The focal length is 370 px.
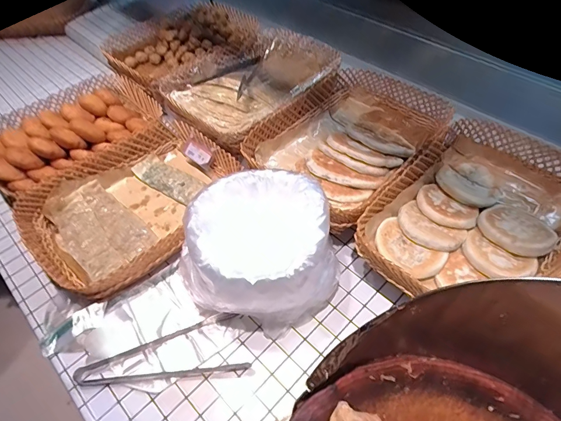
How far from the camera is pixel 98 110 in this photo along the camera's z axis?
755 millimetres

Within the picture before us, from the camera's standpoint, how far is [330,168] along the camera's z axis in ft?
2.396

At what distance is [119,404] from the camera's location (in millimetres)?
590

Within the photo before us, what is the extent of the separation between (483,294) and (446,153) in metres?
0.459

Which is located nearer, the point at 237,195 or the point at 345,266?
the point at 237,195

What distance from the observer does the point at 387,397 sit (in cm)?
52.0

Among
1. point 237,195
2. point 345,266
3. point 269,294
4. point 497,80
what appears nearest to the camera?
point 269,294

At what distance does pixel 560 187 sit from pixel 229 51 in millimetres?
753

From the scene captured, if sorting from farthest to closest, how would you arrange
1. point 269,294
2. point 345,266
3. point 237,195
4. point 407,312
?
1. point 345,266
2. point 237,195
3. point 269,294
4. point 407,312

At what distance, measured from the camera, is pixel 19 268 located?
29.11 inches

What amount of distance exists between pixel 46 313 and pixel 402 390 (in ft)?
2.032

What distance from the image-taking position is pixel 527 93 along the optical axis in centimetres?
87.7

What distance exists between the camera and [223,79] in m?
0.805

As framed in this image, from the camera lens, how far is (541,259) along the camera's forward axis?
61.8cm

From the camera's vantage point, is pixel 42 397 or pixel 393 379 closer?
pixel 393 379

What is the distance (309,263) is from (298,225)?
0.195 ft

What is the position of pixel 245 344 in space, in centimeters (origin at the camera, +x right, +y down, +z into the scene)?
(-6.0, 22.7, 63.3)

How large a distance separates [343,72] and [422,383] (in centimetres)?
65.6

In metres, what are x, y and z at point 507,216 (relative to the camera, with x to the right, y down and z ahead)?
(0.405, 0.011, 0.665)

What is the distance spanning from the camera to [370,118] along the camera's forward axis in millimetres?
872

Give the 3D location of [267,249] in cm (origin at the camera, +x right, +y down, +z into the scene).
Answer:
(-1.8, 5.6, 53.4)

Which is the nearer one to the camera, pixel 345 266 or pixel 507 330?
pixel 507 330

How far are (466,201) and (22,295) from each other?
861 mm
